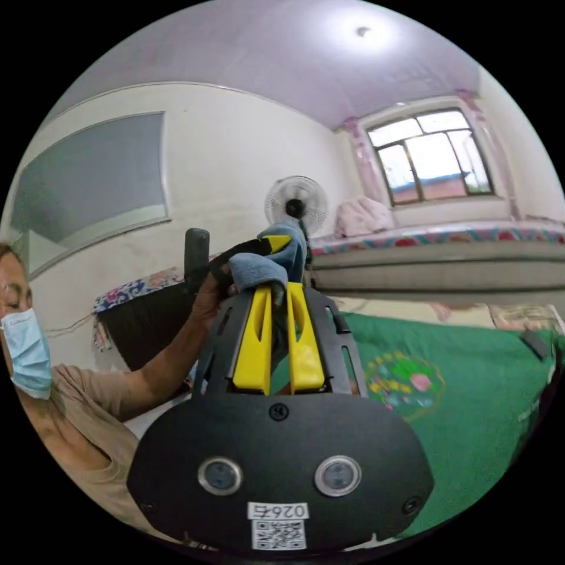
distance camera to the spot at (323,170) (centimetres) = 280.5
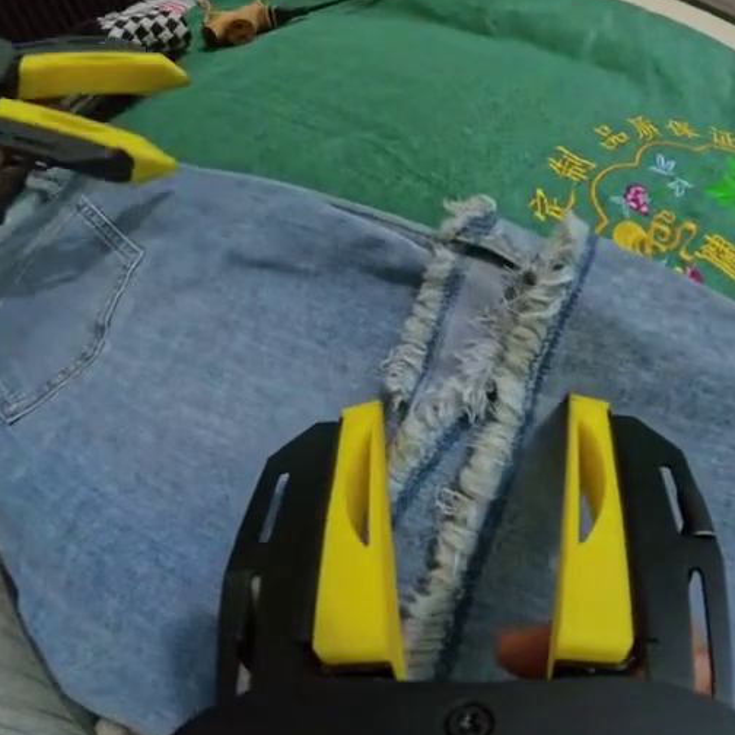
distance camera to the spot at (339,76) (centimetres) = 42.7
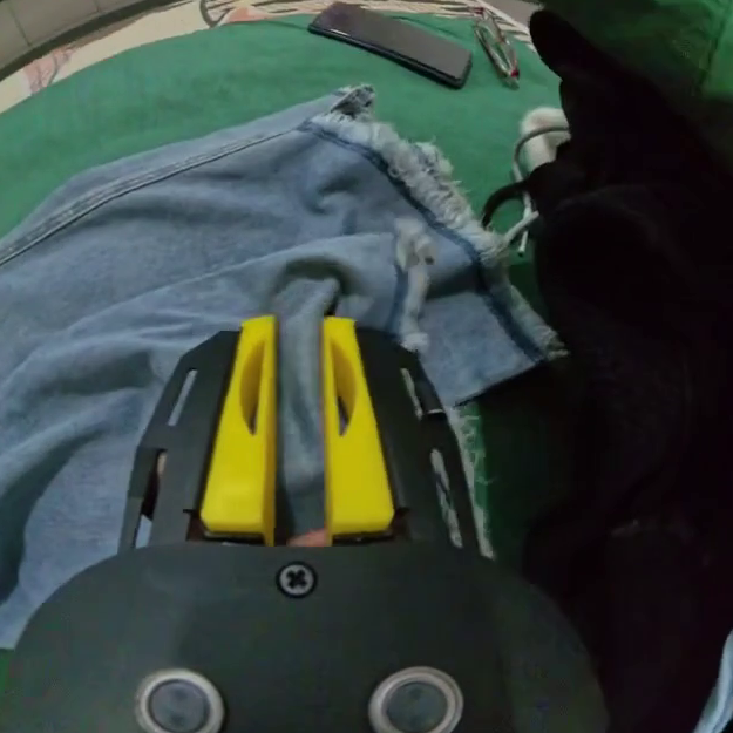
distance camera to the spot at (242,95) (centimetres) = 29.1
